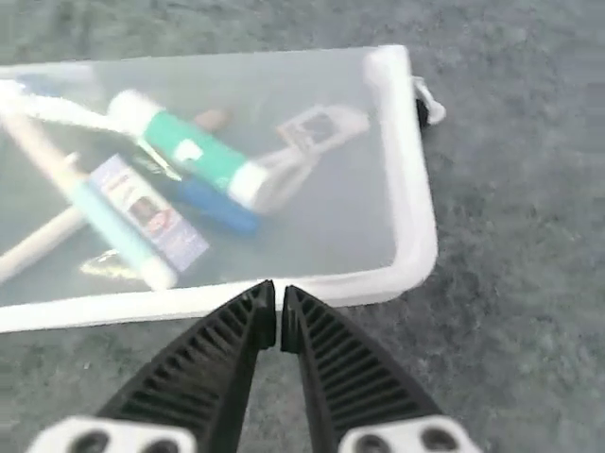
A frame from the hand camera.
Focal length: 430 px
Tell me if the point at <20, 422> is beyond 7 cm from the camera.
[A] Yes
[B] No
A
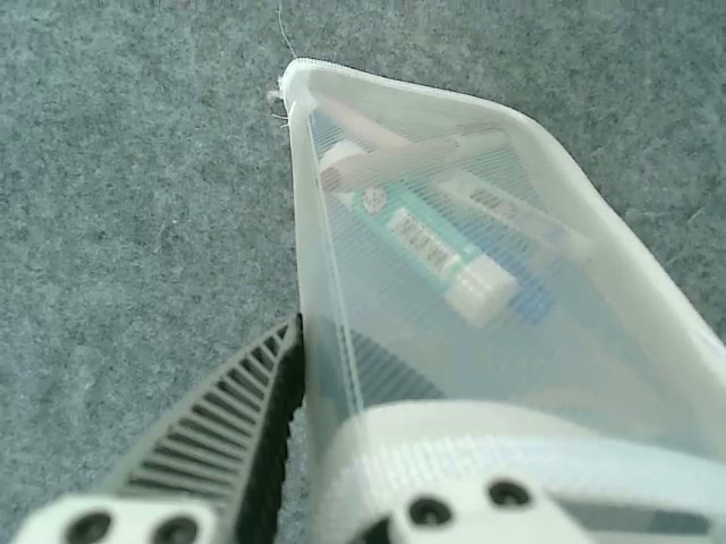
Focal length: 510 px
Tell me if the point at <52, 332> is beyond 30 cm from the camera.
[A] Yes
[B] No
B
